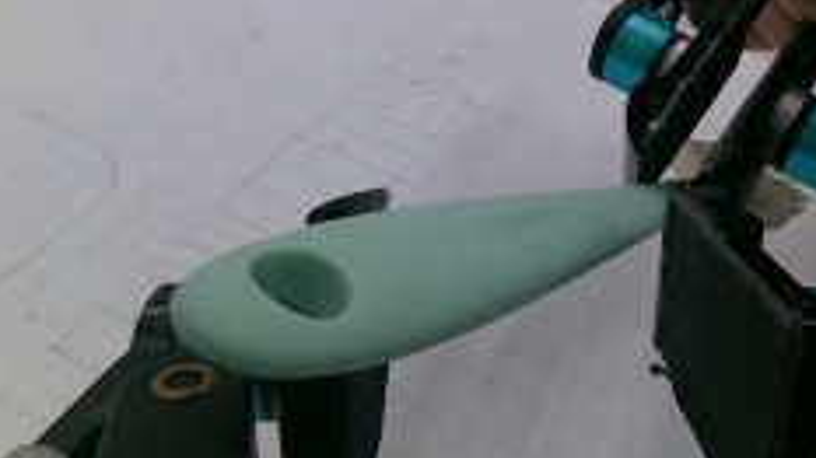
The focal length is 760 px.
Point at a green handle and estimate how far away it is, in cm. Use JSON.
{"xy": [344, 295], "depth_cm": 7.2}
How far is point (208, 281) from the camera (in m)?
0.072
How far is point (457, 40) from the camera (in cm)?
42.8
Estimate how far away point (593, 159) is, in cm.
36.1
